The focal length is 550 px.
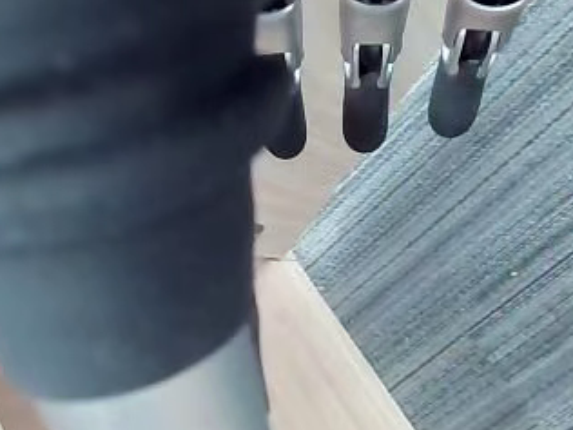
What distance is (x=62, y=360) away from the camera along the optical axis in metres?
0.06

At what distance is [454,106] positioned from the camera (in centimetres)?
17.6

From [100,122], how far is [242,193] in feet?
0.06

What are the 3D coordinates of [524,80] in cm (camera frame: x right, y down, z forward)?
(24.9, -13.9, 58.7)

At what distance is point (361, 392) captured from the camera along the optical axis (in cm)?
56.7

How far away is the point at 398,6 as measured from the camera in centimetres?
14.8

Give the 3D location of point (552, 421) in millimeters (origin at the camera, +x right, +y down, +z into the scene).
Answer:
(267, 208, 529)

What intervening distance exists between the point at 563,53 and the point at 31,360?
2.051 feet

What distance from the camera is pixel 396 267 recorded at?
62.6 cm

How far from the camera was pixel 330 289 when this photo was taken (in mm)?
660

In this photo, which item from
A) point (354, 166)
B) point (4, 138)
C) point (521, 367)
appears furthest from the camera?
point (354, 166)

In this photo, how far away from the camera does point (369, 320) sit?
63.3cm

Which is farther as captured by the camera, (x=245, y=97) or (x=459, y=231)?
(x=459, y=231)

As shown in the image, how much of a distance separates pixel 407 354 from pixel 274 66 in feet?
1.92

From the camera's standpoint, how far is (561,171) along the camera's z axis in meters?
0.56

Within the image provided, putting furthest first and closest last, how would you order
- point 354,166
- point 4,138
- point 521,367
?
point 354,166
point 521,367
point 4,138

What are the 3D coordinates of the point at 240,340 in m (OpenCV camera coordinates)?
(-0.006, 0.016, 0.069)

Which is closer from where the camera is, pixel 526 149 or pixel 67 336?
pixel 67 336

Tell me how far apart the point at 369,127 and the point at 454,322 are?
451 millimetres

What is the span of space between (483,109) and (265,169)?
0.846 feet

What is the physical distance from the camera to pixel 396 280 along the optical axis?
2.047 ft

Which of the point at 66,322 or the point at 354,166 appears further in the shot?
the point at 354,166

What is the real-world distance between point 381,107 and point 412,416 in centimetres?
49.8
